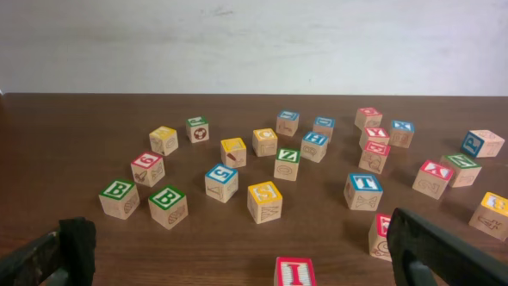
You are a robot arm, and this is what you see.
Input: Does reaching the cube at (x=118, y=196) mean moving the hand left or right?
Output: Left
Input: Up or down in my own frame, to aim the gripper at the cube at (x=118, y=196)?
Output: Down
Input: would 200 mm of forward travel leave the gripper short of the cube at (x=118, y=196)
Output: No
